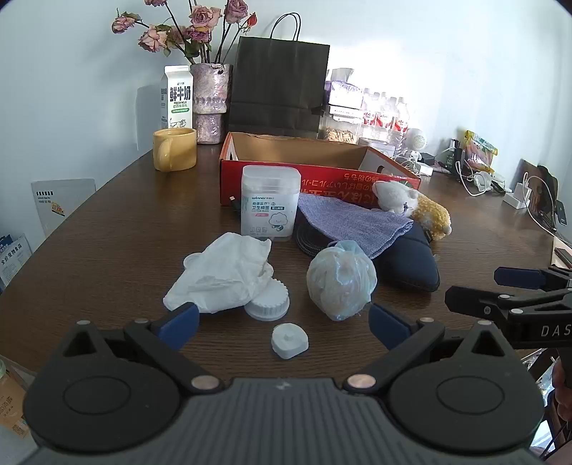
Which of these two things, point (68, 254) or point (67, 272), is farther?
point (68, 254)

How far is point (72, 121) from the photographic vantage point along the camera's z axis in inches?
27.73

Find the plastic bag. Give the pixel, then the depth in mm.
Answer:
(340, 283), 204 mm

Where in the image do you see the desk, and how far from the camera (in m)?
[107, 233], 0.298 m

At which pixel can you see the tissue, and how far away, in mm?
(222, 275), 222 mm

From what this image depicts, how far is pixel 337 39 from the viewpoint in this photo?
0.66m

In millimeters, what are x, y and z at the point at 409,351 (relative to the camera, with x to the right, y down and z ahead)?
(38, 35, 70)

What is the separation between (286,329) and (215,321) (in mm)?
61

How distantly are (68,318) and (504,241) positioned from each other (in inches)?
27.91

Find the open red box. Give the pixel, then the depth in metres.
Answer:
[322,172], 0.374 metres

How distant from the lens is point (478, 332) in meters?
0.07

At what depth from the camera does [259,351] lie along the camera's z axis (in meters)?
0.19

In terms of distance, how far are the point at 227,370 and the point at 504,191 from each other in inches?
46.46

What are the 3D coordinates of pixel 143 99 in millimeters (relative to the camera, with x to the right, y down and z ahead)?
(-470, -468, 716)

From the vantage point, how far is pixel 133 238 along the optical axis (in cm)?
29.7

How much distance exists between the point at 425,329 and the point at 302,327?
147 mm

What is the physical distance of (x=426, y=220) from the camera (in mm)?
352

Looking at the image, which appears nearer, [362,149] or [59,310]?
[59,310]

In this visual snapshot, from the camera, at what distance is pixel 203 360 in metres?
0.18

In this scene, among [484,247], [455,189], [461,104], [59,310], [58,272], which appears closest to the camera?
[59,310]

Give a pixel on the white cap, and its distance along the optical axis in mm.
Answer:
[267,304], 215 mm

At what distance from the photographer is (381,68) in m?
0.71
